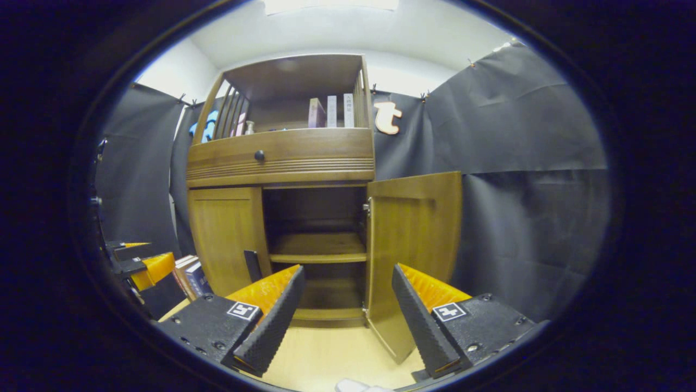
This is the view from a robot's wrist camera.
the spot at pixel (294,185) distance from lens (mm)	386
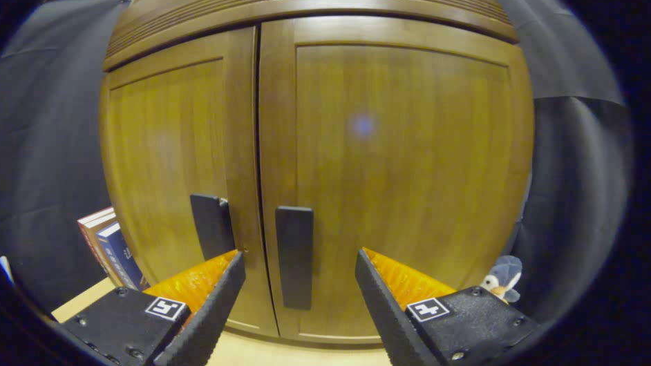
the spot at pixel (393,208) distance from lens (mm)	185
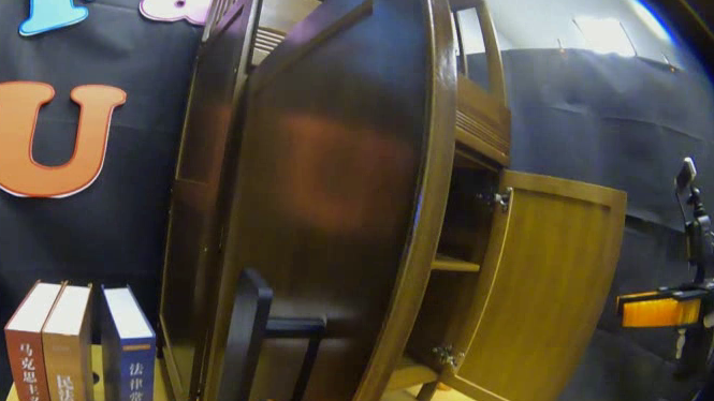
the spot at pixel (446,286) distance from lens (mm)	706
